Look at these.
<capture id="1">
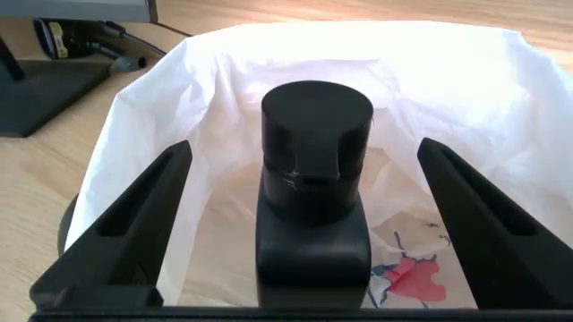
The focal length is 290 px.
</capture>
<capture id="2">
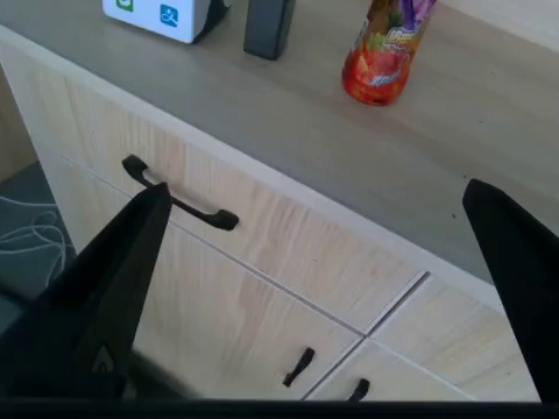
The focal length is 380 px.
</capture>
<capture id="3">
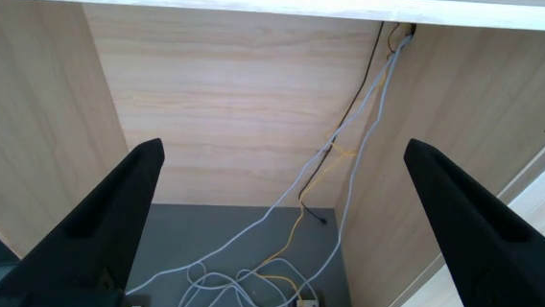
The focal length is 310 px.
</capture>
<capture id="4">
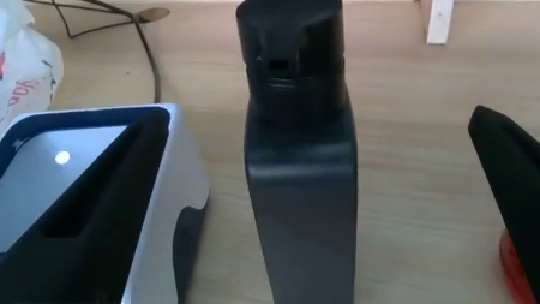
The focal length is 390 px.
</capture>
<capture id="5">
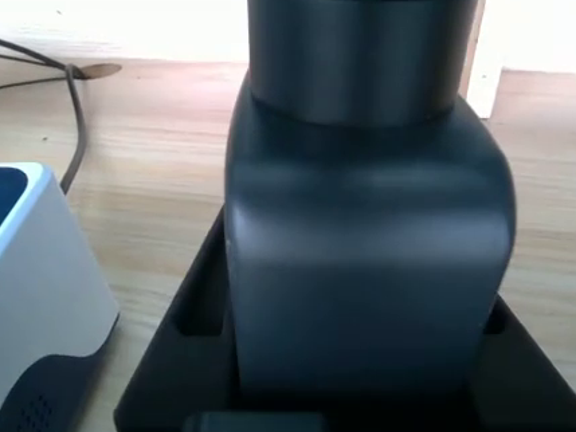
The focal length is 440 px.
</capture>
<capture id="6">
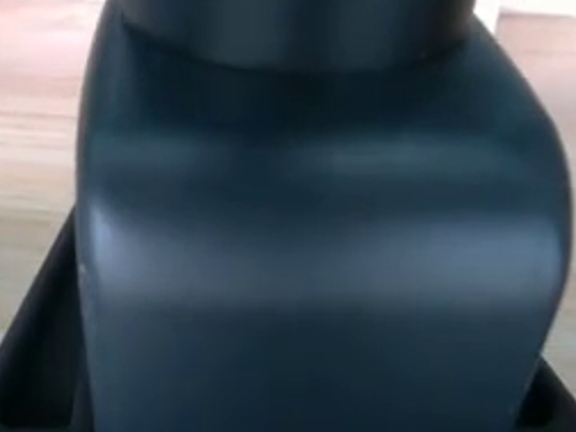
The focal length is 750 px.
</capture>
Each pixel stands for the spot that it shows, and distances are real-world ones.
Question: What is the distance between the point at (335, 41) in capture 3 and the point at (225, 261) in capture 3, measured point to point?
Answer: 0.798 m

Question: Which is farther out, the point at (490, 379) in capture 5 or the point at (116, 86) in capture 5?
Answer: the point at (116, 86) in capture 5

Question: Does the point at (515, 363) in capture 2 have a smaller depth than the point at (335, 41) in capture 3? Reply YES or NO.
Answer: YES

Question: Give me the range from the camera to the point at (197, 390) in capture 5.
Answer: 0.069 m

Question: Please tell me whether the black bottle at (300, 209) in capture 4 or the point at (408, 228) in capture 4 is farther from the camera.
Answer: the point at (408, 228) in capture 4

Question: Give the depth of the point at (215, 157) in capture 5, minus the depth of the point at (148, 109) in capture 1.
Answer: 0.134 m

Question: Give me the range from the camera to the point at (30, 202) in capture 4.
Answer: 0.186 m

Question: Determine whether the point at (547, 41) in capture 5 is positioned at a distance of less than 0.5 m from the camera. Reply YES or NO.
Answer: YES

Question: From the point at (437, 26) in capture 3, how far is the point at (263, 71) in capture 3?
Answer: 0.416 m

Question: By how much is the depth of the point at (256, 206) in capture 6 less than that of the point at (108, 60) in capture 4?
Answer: 0.366 m

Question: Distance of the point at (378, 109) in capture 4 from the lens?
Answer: 0.300 m

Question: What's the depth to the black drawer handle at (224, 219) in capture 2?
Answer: 0.371 m

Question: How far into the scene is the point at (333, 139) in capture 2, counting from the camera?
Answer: 0.350 m

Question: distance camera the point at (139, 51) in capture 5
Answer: 0.486 m

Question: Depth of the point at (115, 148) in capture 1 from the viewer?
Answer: 0.128 m

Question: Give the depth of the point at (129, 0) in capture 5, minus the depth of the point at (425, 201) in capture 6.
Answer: 0.400 m

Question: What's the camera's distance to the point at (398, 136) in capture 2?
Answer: 0.368 m

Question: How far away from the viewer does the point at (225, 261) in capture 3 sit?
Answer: 1.144 m

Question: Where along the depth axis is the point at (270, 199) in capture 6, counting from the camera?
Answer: 0.055 m

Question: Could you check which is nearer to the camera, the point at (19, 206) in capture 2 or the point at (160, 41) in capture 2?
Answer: the point at (160, 41) in capture 2

